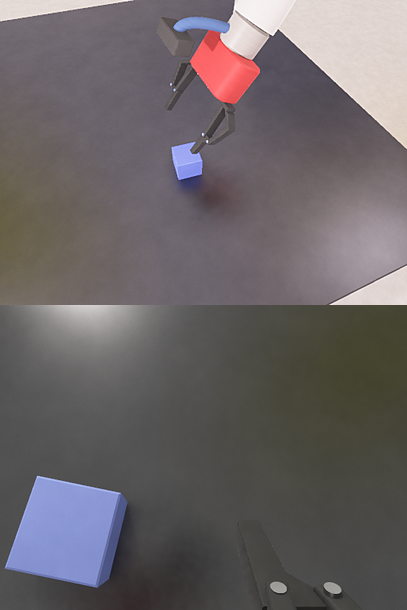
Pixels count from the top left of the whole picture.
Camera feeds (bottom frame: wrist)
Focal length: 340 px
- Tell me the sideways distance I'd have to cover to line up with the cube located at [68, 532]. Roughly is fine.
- 3 centimetres left to line up with the cube located at [68, 532].
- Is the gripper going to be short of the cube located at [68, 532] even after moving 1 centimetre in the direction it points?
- Yes.
